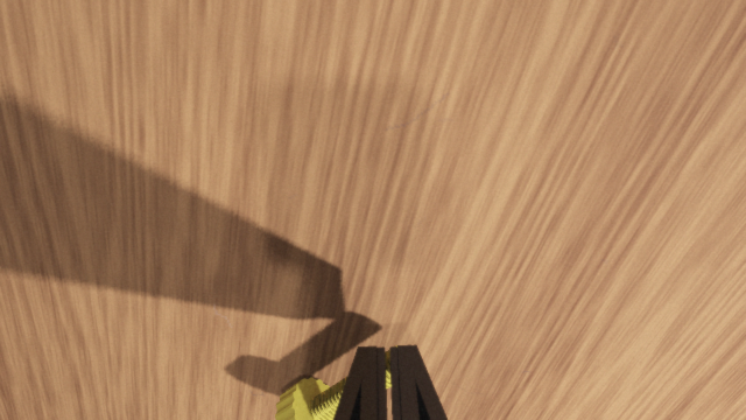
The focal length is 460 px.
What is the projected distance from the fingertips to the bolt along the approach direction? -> Around 0.009 m to go.
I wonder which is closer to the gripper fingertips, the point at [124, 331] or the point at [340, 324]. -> Closer one's the point at [340, 324].
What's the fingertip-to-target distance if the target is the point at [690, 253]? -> 0.075 m in a straight line.
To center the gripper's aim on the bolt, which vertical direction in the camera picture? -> Down, as the camera sees it.
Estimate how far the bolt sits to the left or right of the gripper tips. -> Around 0.020 m left.
